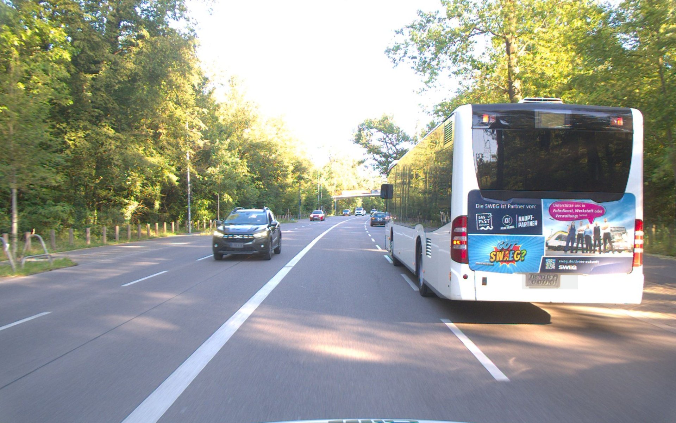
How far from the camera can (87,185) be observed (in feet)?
98.3

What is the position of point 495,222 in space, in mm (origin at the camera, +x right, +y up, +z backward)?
(1769, -159, -6594)

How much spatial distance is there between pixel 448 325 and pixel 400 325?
2.18 feet

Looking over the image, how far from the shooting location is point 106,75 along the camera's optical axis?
93.0 ft

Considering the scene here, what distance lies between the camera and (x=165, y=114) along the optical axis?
3404 cm

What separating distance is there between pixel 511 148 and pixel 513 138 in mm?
147

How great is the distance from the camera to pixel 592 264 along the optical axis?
6.62 metres

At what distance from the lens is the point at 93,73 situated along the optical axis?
93.4ft

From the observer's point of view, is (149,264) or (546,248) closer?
(546,248)

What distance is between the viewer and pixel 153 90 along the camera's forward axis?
31766 millimetres

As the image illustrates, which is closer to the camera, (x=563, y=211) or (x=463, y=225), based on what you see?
(x=563, y=211)

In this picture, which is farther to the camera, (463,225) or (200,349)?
(463,225)

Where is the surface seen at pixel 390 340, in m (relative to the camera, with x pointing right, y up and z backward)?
(0.58, -1.56, -7.01)

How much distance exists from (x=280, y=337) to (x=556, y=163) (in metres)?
3.88

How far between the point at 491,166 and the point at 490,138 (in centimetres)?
31

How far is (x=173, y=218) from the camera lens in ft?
157

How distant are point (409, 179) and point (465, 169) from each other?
605cm

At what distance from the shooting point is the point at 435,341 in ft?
23.2

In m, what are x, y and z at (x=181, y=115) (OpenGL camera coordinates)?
(-10.22, 5.57, -35.98)

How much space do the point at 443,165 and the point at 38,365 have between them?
5.80m

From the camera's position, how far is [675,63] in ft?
58.6

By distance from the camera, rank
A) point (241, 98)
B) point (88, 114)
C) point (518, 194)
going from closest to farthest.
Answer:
point (518, 194) < point (88, 114) < point (241, 98)

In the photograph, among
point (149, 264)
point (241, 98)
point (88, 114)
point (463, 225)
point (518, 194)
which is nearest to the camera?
point (518, 194)
